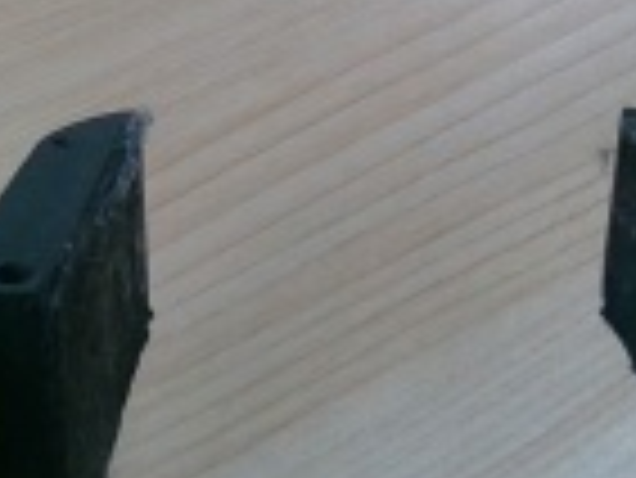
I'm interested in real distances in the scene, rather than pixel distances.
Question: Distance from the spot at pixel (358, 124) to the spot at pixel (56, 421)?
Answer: About 16.3 cm.

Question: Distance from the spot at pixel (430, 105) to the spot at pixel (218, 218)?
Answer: About 5.6 cm.

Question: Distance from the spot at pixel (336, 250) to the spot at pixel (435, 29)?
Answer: About 6.9 cm.

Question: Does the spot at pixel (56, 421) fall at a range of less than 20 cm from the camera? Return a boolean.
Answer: true

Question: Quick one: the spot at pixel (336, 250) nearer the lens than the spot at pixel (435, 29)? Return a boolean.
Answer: true

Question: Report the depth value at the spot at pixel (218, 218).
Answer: Depth: 22.2 cm.

